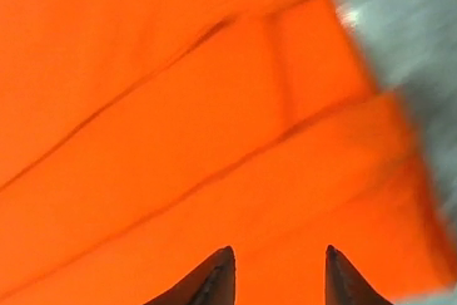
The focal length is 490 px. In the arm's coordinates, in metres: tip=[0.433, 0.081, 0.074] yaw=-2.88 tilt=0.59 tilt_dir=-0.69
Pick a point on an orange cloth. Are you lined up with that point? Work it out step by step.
Orange cloth: pixel (130, 89)
Where the gripper would land: (337, 191)
Error right in the image: about -0.096 m
Error up in the image: about 0.035 m
Image right, in the arm's axes = (cos(yaw), sin(yaw)) = (cos(-2.88), sin(-2.88)) = (-0.966, -0.259)
Image up, in the arm's axes = (-sin(yaw), cos(yaw)) = (0.259, -0.966)
Move = error right * image right + error up * image up = -0.096 * (-0.966, -0.259) + 0.035 * (0.259, -0.966) = (0.102, -0.009) m
New position = tip + move = (0.433, 0.081) + (0.102, -0.009) = (0.535, 0.072) m
Distance to move = sqrt(0.102^2 + (-0.009)^2) = 0.102 m
Lined up (within 0.02 m)? 0.102 >= 0.02, so no
